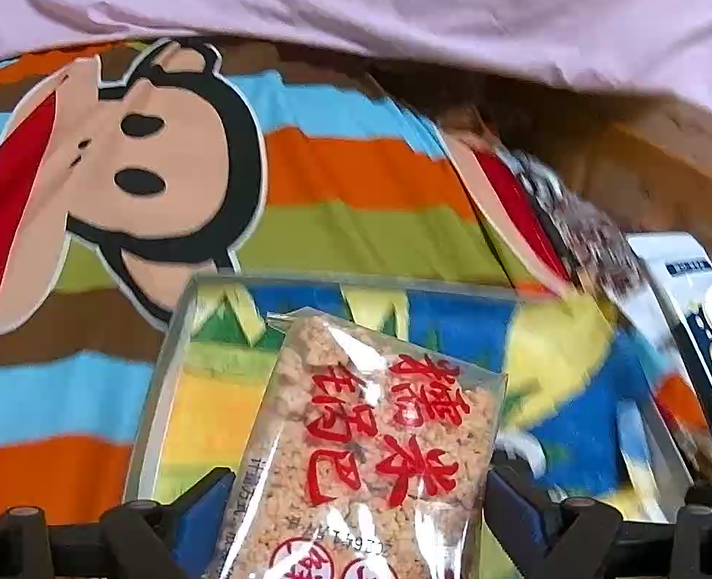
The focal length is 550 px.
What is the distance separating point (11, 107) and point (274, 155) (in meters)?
0.285

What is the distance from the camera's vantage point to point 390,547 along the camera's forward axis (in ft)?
0.396

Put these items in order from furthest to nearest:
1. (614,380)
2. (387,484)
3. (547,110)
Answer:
(547,110), (614,380), (387,484)

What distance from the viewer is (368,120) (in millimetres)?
579

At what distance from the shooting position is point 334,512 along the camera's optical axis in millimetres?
125

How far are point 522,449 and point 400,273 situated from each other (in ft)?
0.630

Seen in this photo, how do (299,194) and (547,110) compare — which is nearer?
(299,194)

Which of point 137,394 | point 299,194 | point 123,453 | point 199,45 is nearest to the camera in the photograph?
point 123,453

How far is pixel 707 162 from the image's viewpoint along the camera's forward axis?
1.853 ft

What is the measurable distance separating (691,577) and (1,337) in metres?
0.416

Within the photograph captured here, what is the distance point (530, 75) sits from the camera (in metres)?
0.633

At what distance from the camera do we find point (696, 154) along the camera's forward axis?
581 millimetres

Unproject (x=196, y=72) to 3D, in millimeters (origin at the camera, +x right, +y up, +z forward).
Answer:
(-173, 240, 545)

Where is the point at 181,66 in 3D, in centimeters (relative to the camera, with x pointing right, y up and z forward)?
(-19.1, 24.9, 54.2)

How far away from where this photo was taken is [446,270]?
498mm

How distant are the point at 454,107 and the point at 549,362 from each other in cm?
40.7

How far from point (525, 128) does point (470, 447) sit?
2.676ft

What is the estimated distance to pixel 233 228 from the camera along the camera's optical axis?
1.567ft

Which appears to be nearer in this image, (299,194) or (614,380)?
(614,380)

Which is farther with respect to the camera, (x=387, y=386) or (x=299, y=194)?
(x=299, y=194)

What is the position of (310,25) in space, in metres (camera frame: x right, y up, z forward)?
(-0.054, 0.316, 0.593)

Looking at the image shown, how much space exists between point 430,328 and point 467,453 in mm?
305

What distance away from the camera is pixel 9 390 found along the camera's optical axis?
1.025 feet
